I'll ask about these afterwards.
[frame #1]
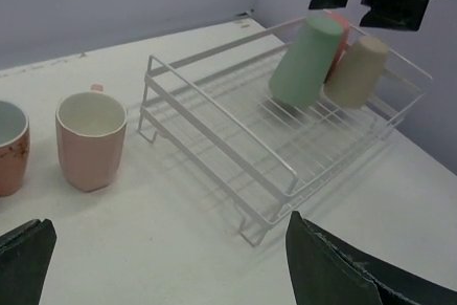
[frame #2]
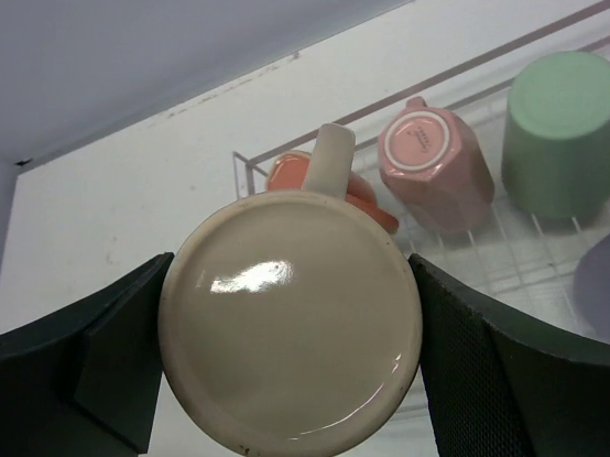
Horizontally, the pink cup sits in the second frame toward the right.
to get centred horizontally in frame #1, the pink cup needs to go right.
